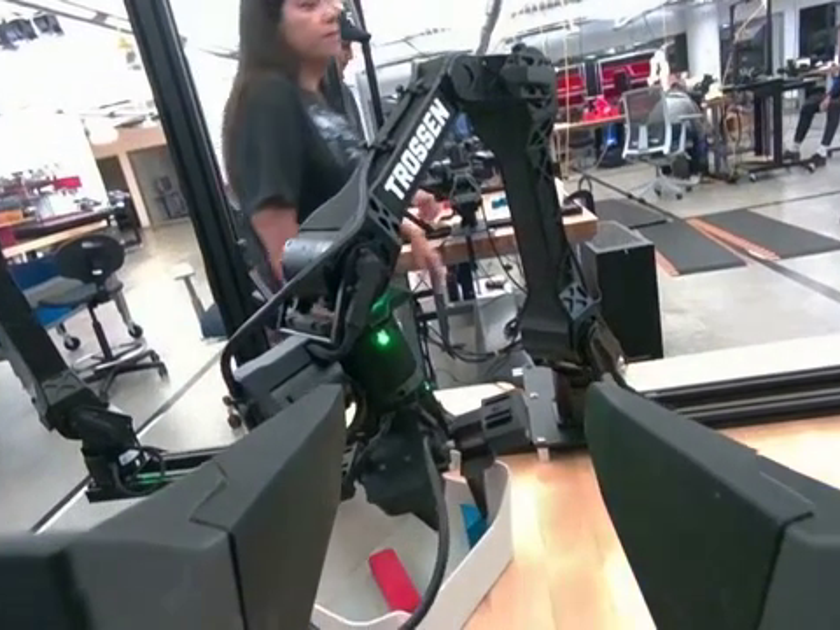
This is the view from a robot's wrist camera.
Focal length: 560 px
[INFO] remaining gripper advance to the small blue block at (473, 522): 0.288 metres
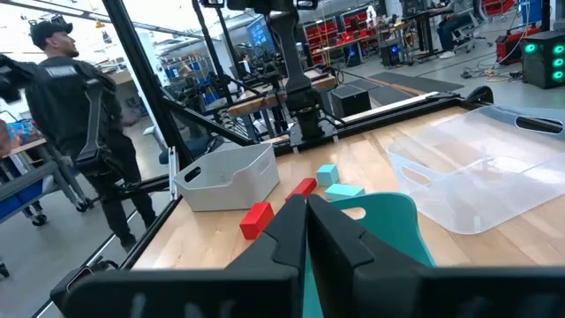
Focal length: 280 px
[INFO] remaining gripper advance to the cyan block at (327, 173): 0.367 metres
